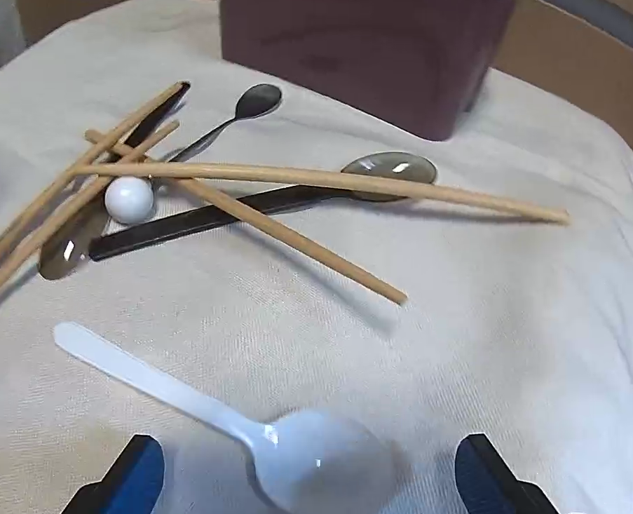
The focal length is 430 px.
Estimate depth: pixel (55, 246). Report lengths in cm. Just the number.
16.7
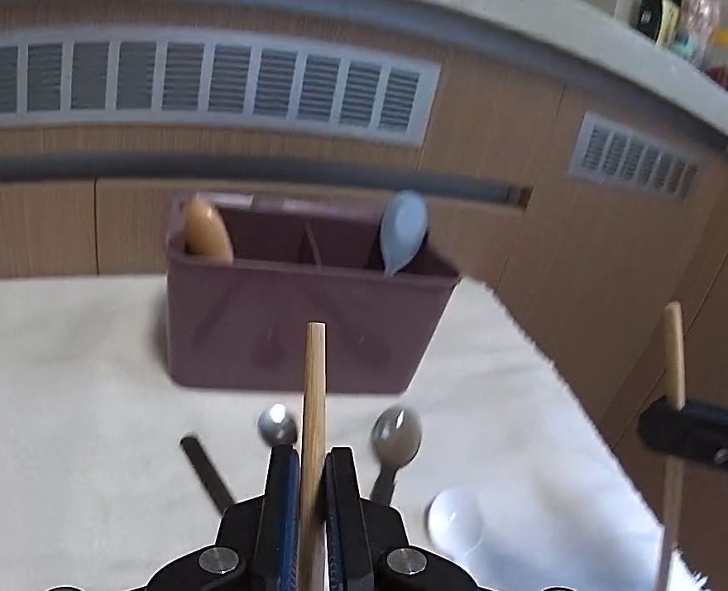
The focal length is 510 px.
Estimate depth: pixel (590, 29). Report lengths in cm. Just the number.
42.0
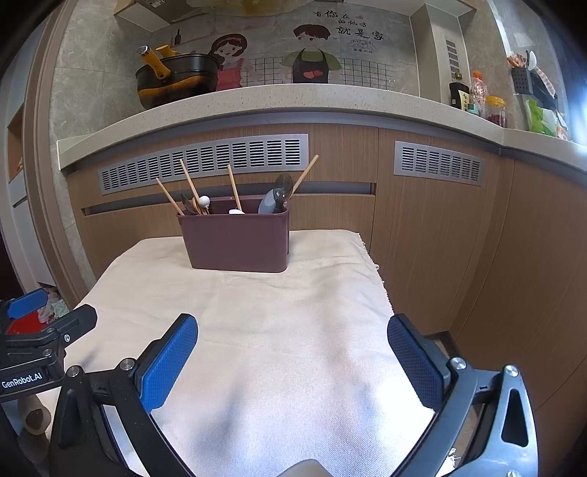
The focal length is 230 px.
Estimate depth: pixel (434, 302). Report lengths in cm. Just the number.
61.4
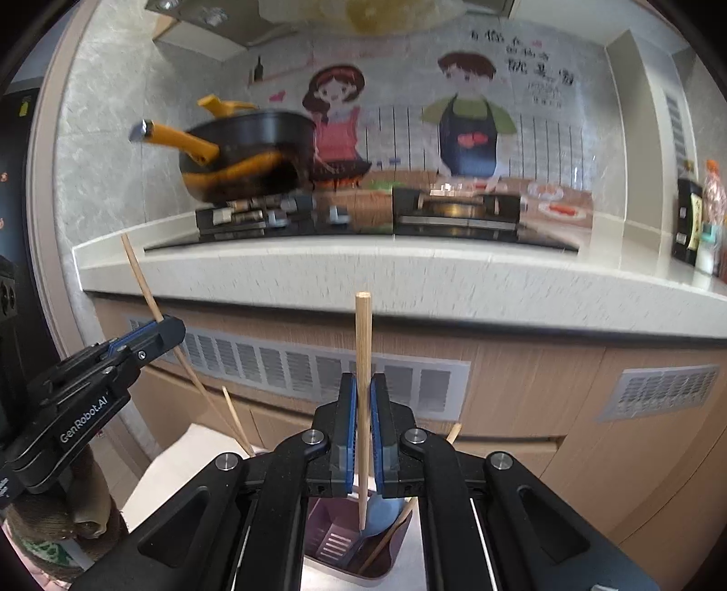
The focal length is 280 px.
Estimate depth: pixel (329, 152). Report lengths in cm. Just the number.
72.3
